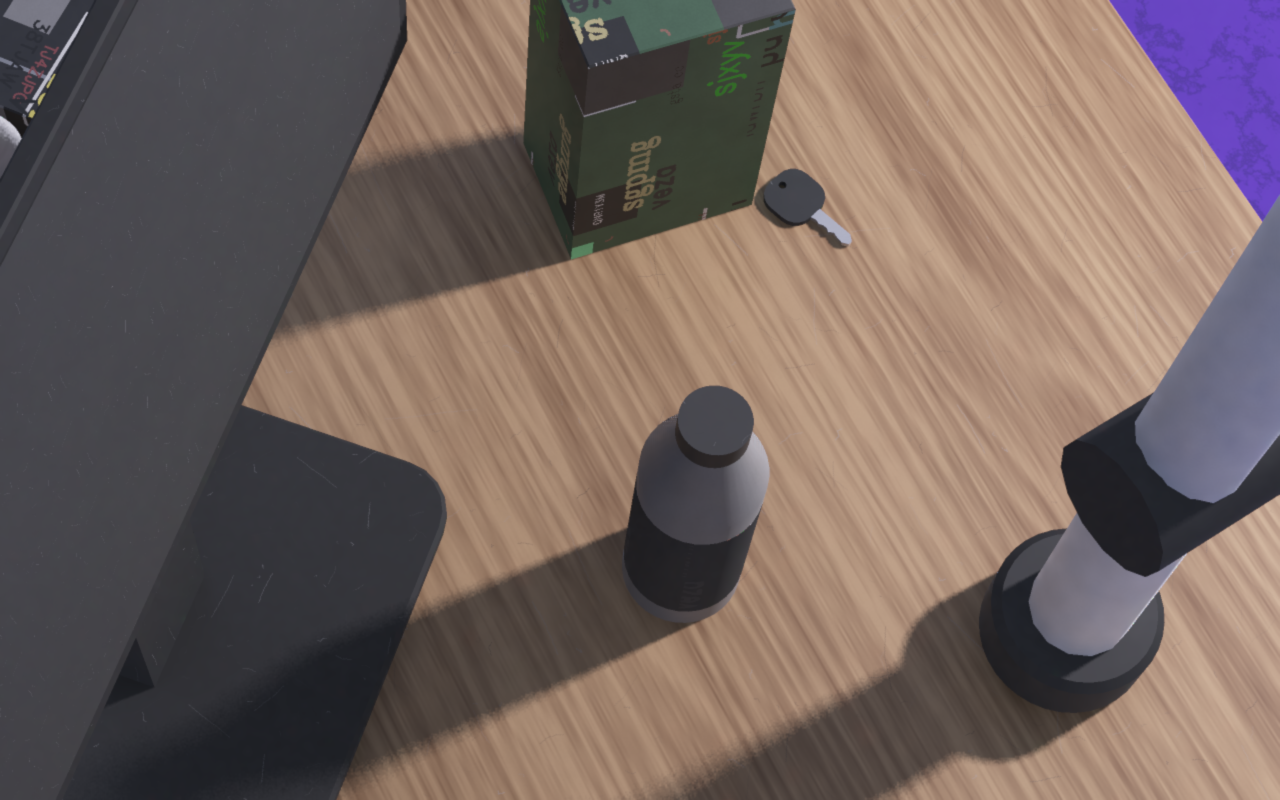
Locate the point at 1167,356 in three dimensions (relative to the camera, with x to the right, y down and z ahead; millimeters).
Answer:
(252, -21, 1147)

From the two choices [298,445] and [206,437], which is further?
[298,445]

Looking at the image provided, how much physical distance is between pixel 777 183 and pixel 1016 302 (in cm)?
12.9

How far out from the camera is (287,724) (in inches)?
40.63

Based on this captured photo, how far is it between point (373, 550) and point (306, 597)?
0.119ft

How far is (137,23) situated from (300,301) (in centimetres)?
43.2

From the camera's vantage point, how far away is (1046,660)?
1.04 meters

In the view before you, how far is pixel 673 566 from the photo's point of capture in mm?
1014

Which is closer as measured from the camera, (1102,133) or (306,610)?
(306,610)

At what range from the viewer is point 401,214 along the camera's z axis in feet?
3.78

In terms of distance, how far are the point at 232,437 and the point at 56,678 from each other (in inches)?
10.10

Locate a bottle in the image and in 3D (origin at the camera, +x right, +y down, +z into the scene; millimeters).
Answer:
[695,507], at (22, 43, 964)

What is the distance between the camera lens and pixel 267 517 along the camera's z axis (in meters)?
1.07

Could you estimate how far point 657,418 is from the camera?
43.91 inches

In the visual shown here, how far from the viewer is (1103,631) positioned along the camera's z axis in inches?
39.96

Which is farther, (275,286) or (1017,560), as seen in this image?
(1017,560)

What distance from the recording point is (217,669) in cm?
104.0

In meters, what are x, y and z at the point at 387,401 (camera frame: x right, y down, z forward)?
(-0.117, 0.001, 1.110)
